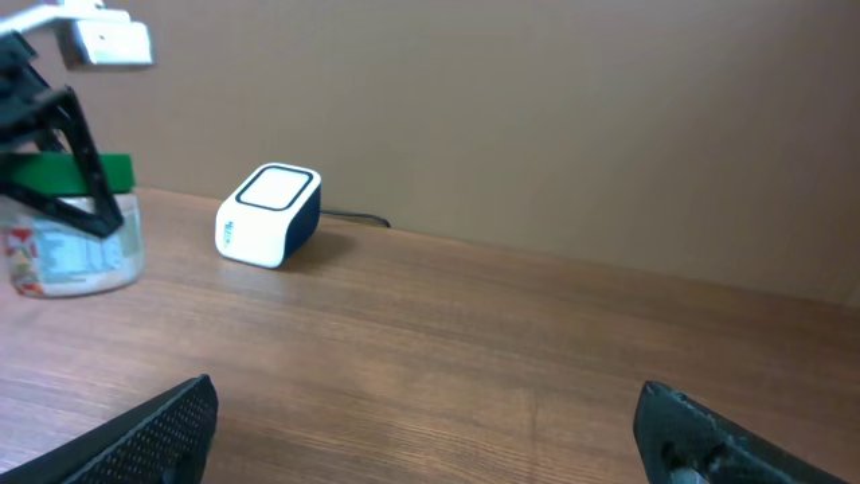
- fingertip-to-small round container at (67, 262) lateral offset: Left by 20.1 cm.
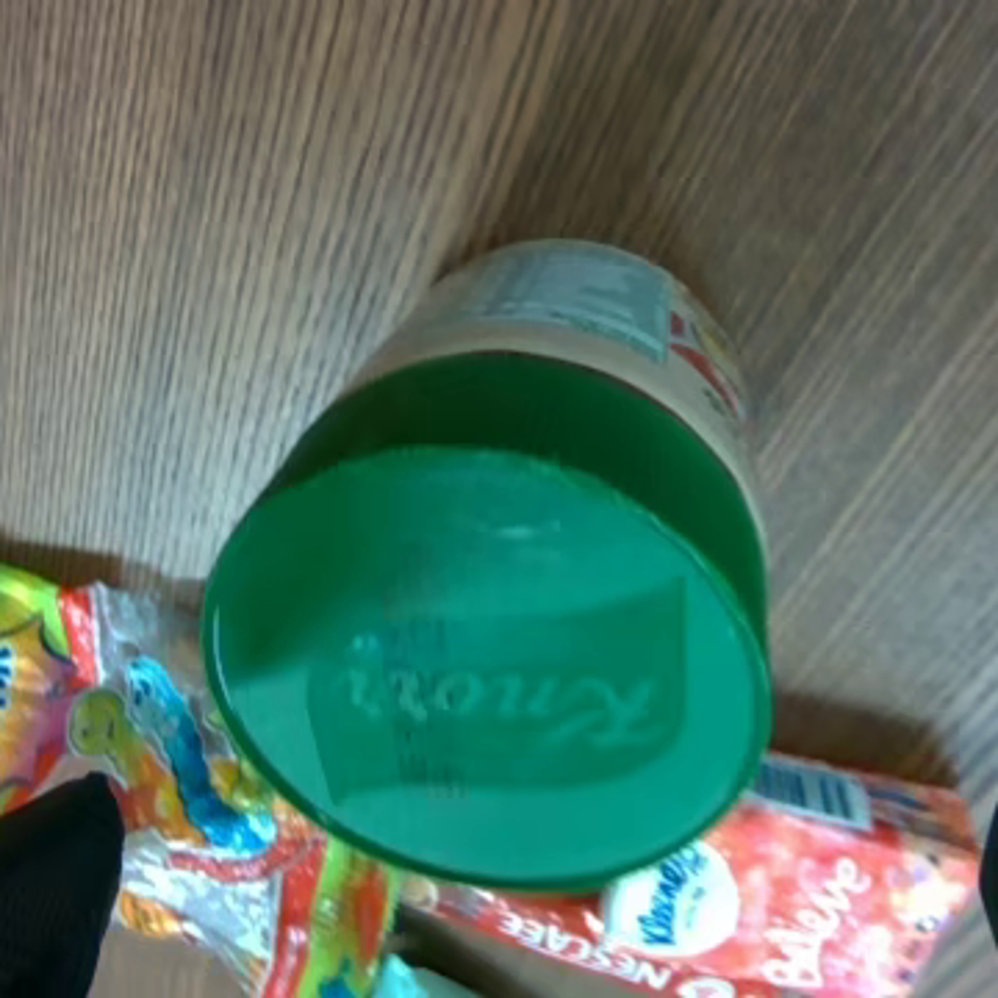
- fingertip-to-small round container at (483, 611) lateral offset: Left by 0.7 cm.
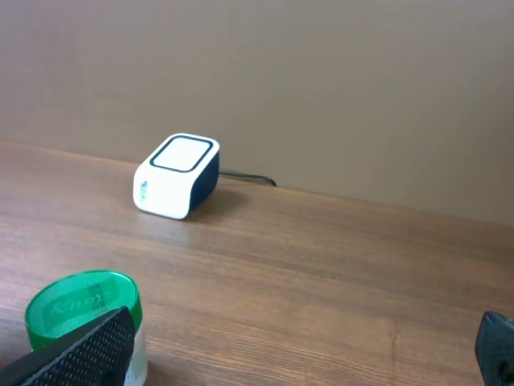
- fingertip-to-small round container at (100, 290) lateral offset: Left by 13.9 cm.
